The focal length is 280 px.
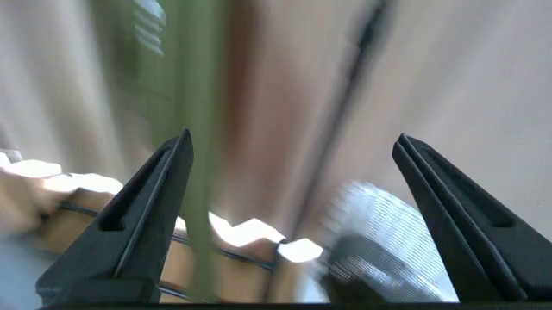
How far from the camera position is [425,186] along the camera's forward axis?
11.1 cm

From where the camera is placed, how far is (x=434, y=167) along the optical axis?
109mm

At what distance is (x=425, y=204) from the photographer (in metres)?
0.114

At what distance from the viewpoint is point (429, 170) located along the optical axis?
0.109 m

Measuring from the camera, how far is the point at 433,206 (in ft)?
0.353

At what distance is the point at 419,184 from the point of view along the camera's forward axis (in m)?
0.118
